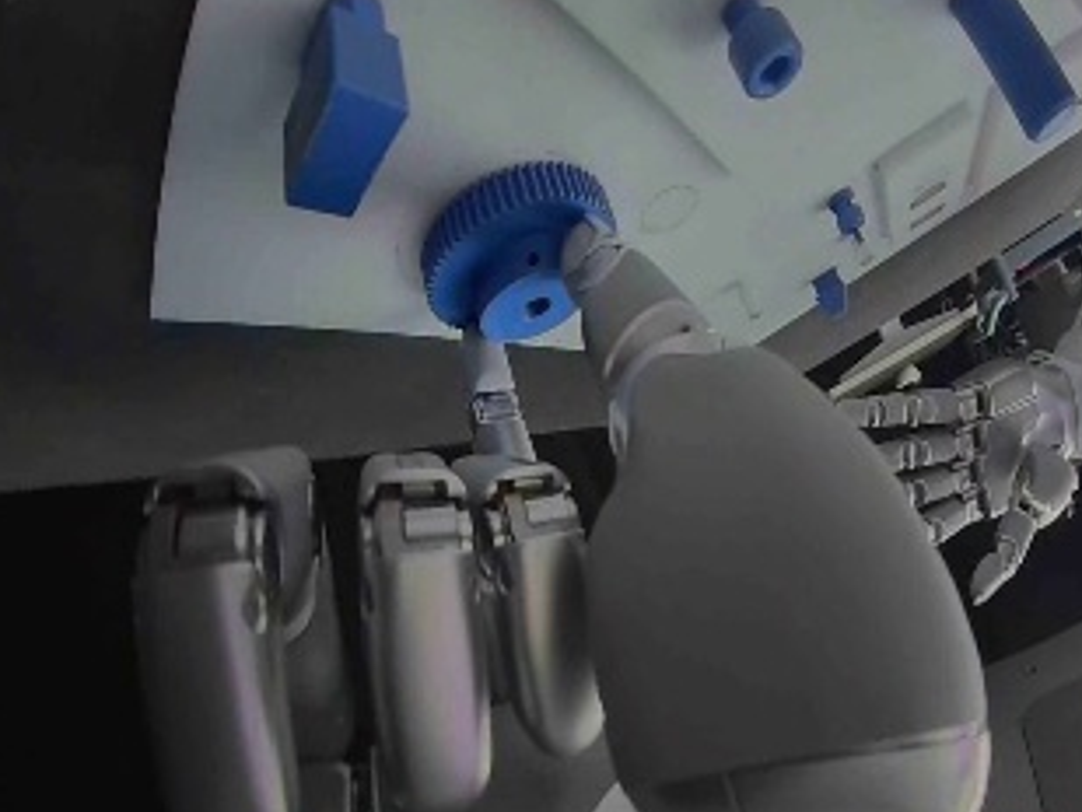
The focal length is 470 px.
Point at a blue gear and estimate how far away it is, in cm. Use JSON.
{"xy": [491, 253], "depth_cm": 12.4}
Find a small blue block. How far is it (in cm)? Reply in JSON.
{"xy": [344, 113], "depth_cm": 5.3}
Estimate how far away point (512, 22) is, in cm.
7.7
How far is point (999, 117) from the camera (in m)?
0.161
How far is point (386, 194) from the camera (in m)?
0.101
